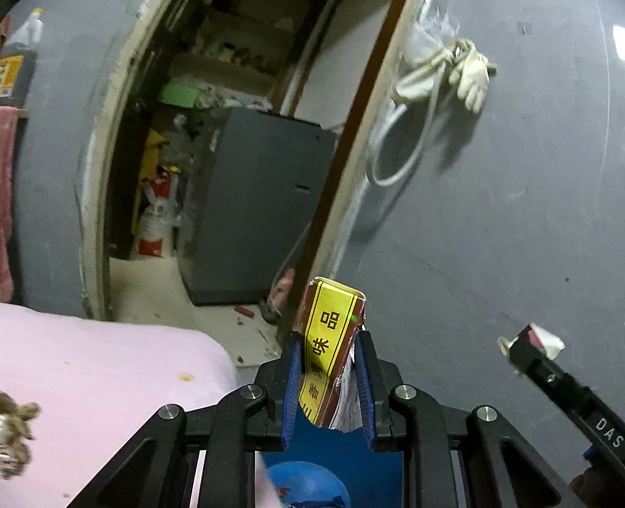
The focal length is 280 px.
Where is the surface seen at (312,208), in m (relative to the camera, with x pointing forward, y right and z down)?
(1.224, 0.000, -0.203)

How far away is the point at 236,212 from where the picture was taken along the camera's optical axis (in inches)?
40.91

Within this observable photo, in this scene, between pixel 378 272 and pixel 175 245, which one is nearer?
pixel 378 272

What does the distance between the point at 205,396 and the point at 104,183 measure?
0.59 metres

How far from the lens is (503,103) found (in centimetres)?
50.4

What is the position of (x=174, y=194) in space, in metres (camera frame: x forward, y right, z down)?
(1.398, -0.786, -0.346)

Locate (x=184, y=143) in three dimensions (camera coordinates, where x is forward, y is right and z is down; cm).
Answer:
(135.0, -73.1, -63.7)

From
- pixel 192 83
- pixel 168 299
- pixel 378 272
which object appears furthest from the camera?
pixel 192 83

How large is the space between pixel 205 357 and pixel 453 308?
23.22 inches

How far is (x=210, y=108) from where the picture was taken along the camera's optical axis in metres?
1.43

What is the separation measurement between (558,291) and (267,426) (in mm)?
619

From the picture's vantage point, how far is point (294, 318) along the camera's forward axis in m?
0.99

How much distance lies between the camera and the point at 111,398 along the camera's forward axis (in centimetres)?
15.8

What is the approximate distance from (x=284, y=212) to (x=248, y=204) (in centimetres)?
16.9

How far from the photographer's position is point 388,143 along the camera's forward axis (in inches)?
30.08

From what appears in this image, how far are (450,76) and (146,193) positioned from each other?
4.855 ft

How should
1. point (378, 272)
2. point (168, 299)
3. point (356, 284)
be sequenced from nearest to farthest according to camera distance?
point (378, 272) → point (356, 284) → point (168, 299)

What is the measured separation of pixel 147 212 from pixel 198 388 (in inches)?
55.95

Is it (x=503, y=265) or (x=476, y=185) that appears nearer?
(x=503, y=265)

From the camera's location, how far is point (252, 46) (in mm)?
1474

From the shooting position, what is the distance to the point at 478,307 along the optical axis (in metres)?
0.56

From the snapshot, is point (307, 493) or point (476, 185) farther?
point (476, 185)

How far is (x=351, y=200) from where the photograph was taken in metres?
0.82
